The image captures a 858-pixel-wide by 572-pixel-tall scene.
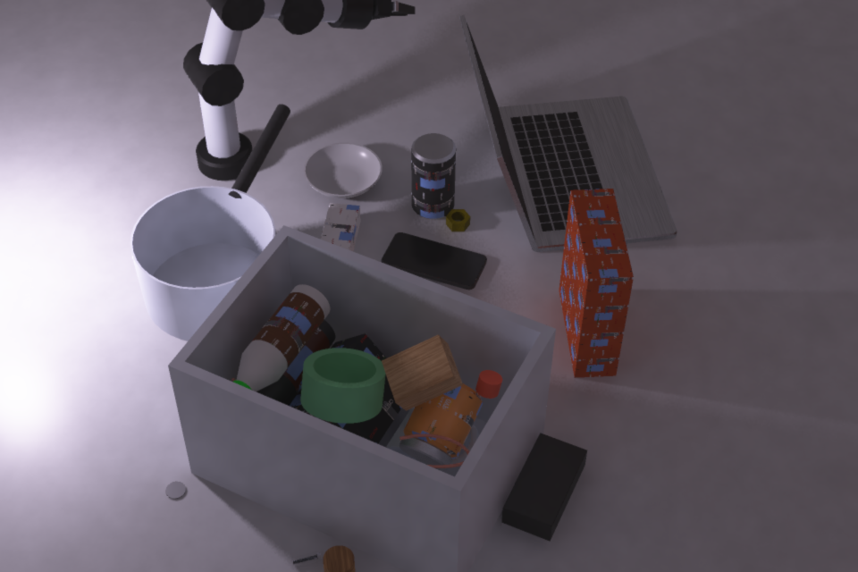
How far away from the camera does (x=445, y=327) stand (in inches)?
65.91

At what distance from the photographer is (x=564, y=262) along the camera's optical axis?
187.1 cm

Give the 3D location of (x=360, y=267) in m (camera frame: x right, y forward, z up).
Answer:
(-0.086, 1.673, 0.023)

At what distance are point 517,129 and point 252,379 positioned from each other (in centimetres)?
75.3

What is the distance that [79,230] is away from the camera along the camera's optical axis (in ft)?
6.601

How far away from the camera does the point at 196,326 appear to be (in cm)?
183.8

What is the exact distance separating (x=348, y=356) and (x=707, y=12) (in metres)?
1.123

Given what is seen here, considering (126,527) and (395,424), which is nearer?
(126,527)

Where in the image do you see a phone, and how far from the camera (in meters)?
(434, 260), 1.963 meters

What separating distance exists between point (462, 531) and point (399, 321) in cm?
31.3

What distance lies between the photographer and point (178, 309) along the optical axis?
5.960ft

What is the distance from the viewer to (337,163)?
210.8cm

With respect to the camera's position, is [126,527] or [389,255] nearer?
[126,527]

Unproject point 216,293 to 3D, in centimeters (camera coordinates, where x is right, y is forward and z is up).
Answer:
(-28.5, 179.0, -1.0)

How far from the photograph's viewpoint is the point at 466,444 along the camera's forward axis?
5.732 ft

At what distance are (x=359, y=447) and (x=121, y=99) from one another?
3.239 ft

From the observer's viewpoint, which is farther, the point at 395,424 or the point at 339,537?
the point at 395,424

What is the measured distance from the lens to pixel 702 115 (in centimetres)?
220.1
